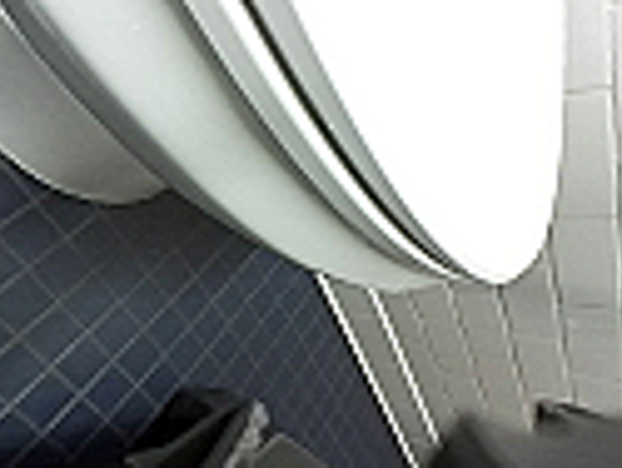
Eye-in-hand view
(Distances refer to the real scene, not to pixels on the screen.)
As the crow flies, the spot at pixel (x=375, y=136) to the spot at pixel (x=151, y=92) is 3 inches.
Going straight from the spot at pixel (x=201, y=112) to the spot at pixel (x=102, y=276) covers 18 inches.
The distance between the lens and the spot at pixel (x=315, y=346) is 35 inches.
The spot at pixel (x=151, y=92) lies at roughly 7 inches from the camera.
